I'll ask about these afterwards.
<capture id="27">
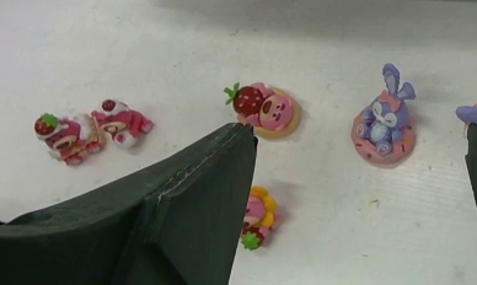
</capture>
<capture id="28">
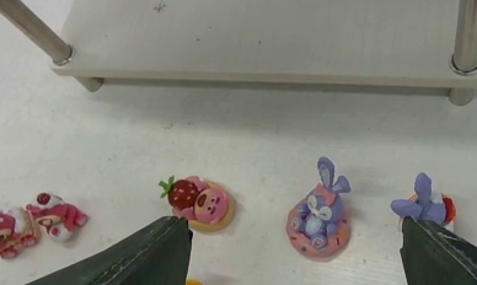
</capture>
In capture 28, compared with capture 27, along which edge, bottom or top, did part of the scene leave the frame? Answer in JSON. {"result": "bottom"}
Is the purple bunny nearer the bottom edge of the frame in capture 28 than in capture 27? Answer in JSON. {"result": "yes"}
